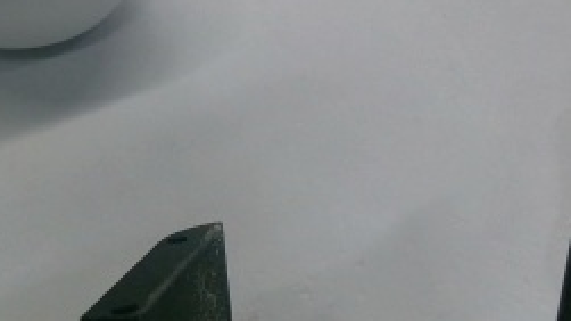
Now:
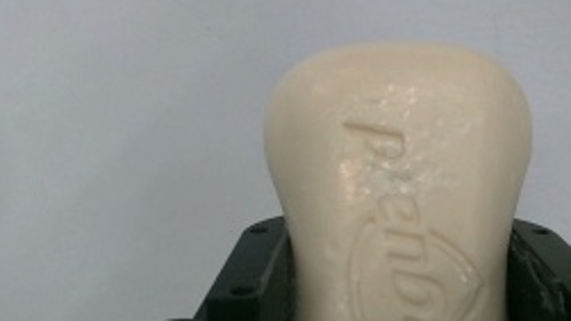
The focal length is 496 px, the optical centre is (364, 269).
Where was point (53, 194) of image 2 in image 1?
[274, 47]
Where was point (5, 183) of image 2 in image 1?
[236, 28]
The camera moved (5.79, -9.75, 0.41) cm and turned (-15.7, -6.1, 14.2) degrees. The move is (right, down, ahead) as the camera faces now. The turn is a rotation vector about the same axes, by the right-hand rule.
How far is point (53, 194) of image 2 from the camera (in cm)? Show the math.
In image 1: (274, 47)
Lens distortion: small
With the camera's turn undone = (274, 47) rotated by (15.7, 6.1, -14.2) degrees = (239, -106)
Shift in y = -106 - 194 = -300 px
Pixels from centre = -106 - 269 = -375 px
Depth = (focal length * move down - pixels from centre * move ahead) / shift = (496 * (-9.75) - (-375) * 0.41) / (-300) = (-4836 - (-153.75)) / (-300) = -4682.25 / (-300) = 15.6 cm
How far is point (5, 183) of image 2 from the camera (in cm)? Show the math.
In image 1: (236, 28)
Lens distortion: small
With the camera's turn undone = (236, 28) rotated by (15.7, 6.1, -14.2) degrees = (191, -116)
Shift in y = -116 - 183 = -299 px
Pixels from centre = -116 - 269 = -385 px
Depth = (focal length * move down - pixels from centre * move ahead) / shift = (496 * (-9.75) - (-385) * 0.41) / (-299) = (-4836 - (-157.85)) / (-299) = -4678.15 / (-299) = 15.6 cm
